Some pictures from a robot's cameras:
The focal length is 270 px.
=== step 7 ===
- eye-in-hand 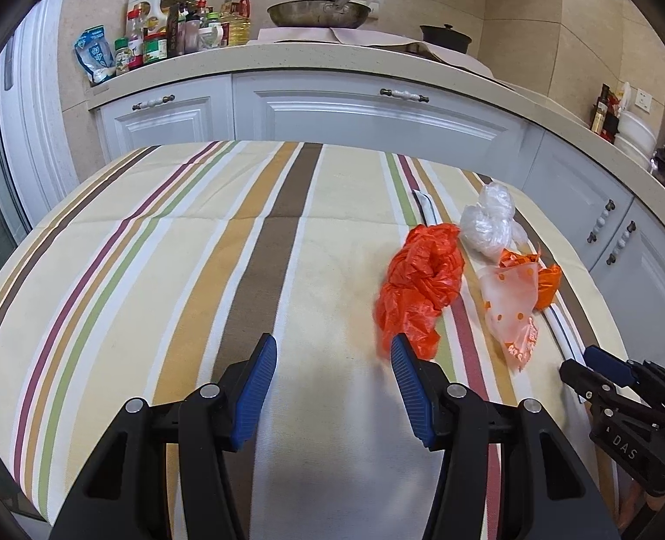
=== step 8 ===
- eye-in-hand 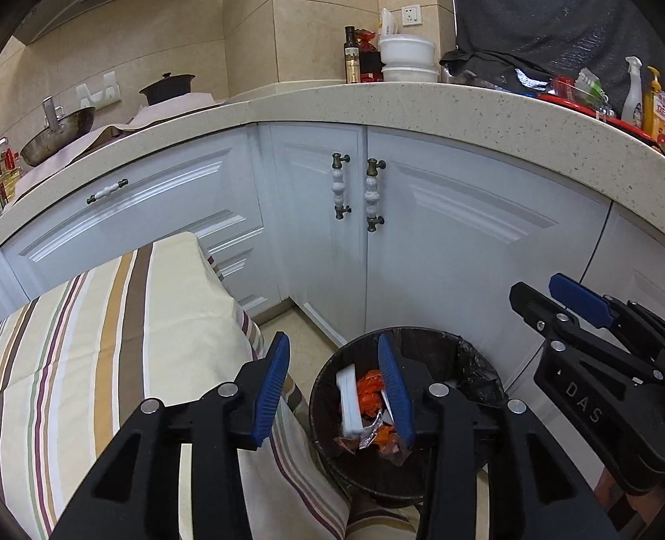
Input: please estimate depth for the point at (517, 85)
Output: About 47.4 centimetres.
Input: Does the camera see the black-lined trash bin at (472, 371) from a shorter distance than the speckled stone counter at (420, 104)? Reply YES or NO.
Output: NO.
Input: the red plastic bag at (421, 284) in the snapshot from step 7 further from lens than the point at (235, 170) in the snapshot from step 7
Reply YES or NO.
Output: NO.
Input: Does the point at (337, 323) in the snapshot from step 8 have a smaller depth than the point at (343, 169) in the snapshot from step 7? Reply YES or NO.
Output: NO.
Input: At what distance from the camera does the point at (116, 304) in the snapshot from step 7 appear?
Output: About 14.9 centimetres.
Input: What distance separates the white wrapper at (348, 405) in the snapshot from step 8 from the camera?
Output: About 36.7 centimetres.
